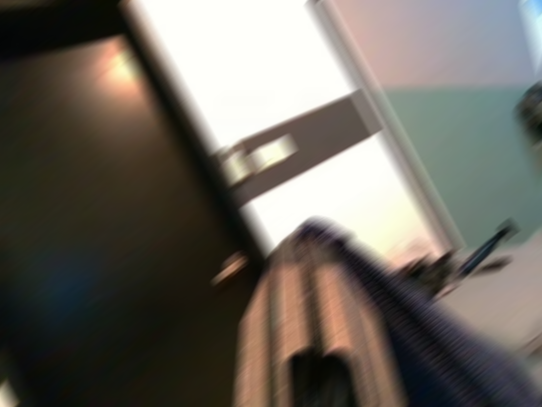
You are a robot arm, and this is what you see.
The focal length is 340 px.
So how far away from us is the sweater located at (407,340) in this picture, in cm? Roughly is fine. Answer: I'd estimate 9 cm.
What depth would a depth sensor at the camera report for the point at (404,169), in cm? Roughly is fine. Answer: Looks like 148 cm.
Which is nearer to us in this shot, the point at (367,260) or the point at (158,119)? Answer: The point at (367,260) is the nearer one.
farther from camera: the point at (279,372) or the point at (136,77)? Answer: The farther one is the point at (136,77).
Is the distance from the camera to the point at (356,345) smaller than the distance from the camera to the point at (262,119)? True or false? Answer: true
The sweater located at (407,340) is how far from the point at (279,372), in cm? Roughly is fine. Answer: Around 4 cm.
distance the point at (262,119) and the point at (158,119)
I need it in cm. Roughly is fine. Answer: Just about 38 cm.
